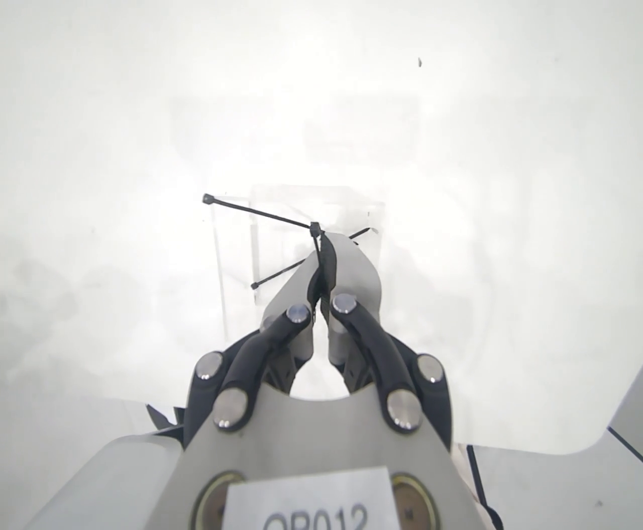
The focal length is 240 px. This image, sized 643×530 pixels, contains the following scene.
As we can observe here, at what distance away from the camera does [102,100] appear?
151mm

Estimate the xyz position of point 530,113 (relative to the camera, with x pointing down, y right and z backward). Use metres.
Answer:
(-0.080, 0.118, -0.128)

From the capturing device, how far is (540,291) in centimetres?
15.5

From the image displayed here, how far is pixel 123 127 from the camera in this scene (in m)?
0.155

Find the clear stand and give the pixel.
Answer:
[360, 211]

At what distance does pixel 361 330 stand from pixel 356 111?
130 mm

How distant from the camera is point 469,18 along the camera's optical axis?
12.0cm

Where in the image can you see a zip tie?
(314, 229)

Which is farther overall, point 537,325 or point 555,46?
point 537,325

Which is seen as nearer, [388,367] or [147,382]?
[388,367]

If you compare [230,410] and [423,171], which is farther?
[423,171]

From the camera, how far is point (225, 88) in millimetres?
142

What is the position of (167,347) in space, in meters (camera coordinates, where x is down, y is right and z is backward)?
(0.086, -0.144, -0.205)

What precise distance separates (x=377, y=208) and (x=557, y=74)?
117mm

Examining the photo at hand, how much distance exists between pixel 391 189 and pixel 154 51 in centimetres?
17.3

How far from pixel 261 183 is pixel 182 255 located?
3.51 inches

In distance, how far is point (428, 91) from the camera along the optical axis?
13.1 centimetres

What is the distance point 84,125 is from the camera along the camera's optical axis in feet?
0.517

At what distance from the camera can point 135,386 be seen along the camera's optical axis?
0.734 ft
